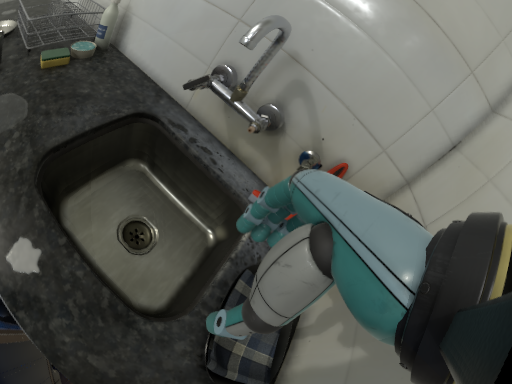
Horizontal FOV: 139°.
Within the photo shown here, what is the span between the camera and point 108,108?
39.0 centimetres

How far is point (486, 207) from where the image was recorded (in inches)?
7.06

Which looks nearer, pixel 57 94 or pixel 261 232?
pixel 261 232

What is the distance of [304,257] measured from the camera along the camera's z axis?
0.272 ft

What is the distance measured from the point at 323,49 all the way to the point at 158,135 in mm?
450

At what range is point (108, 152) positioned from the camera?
43.5 centimetres

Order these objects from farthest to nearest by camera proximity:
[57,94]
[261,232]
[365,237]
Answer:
1. [57,94]
2. [261,232]
3. [365,237]

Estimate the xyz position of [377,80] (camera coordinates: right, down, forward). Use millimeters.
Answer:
(249, -229, 340)

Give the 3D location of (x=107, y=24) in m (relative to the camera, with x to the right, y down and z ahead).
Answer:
(-0.485, -0.547, 0.407)

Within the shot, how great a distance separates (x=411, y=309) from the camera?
0.041m

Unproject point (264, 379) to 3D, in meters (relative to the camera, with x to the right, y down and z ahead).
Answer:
(0.014, 0.308, 0.249)

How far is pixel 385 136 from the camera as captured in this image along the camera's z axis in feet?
1.284

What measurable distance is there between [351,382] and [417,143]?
469 millimetres

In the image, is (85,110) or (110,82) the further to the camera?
(110,82)

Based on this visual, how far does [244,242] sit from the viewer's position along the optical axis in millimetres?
428

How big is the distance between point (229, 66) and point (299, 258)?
19.11 inches

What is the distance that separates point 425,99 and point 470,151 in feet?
0.481

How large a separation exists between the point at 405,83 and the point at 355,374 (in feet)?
1.700

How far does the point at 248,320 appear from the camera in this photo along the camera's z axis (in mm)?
100

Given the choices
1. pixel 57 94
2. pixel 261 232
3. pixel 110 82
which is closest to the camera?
pixel 261 232

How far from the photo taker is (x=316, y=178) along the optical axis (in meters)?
0.117

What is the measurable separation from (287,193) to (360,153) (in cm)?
36.4

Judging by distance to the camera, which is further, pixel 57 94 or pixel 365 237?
pixel 57 94
